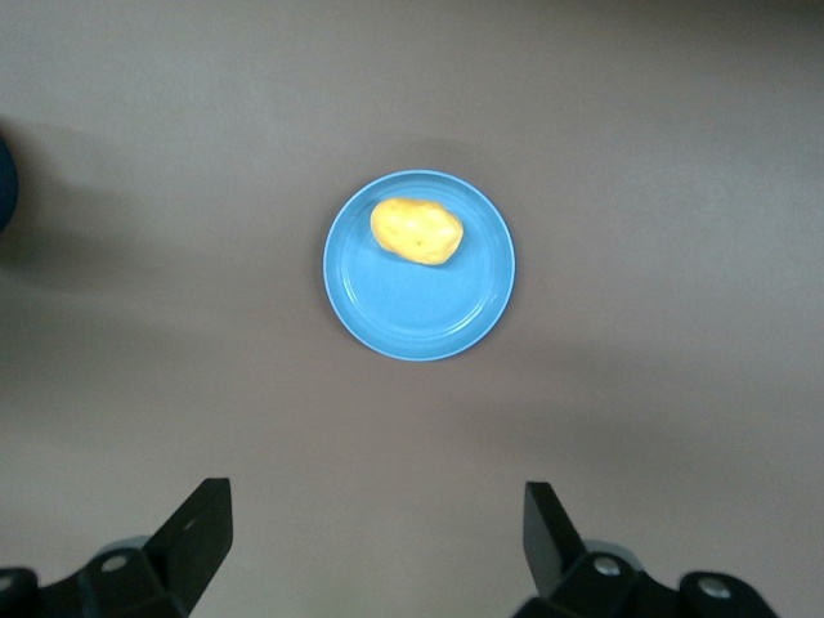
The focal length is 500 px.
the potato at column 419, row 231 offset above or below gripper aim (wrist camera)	up by 99 mm
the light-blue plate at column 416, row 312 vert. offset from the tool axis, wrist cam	up by 15 mm
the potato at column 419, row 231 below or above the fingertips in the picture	above
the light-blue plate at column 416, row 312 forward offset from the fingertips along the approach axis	377 mm
